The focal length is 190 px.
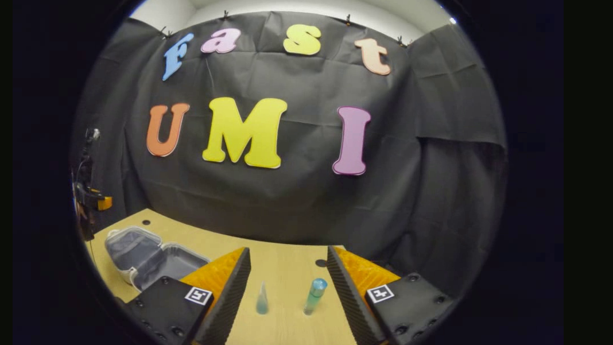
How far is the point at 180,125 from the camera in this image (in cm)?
71.8

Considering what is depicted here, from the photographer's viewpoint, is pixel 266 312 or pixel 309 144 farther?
pixel 309 144

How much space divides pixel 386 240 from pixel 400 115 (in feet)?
2.406

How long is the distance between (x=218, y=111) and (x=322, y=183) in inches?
22.98

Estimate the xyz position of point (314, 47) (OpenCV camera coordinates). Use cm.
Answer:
(6.0, -69.2, 73.6)

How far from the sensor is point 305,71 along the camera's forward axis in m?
0.739

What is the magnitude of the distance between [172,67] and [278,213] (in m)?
1.034

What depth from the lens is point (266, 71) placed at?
2.391ft

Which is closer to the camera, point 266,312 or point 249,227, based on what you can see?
point 266,312

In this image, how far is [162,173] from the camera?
2.428ft

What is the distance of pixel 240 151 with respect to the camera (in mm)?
759

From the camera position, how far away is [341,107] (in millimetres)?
772

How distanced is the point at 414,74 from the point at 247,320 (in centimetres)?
143.3

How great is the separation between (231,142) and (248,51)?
0.515 meters

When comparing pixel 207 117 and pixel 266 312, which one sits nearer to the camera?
pixel 266 312

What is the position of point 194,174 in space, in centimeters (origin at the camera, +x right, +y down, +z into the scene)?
(-50.9, 0.5, 75.8)

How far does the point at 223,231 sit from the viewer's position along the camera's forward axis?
0.820 meters

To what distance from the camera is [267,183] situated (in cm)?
77.9

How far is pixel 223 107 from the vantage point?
73.3cm

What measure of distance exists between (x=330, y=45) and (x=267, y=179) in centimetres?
80.6

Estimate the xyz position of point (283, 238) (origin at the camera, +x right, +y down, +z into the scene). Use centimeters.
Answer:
(-10.5, 35.6, 84.6)
